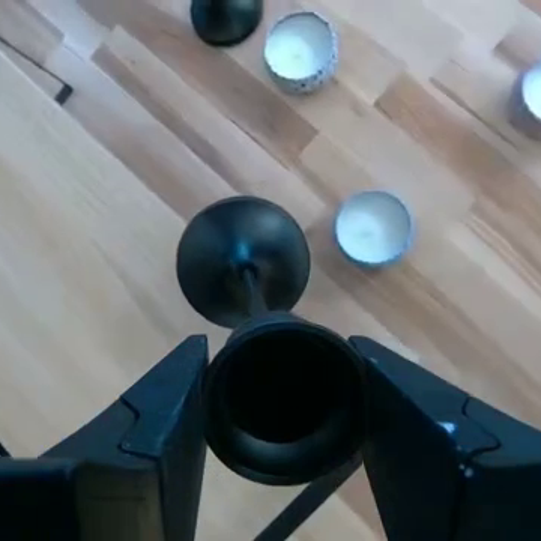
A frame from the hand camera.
<question>Can you estimate how wide the small candles at (373, 226) actually is?</question>
<answer>Roughly 60 mm</answer>
<question>What depth would a depth sensor at the camera report for the small candles at (373, 226)?</question>
<answer>Roughly 392 mm</answer>
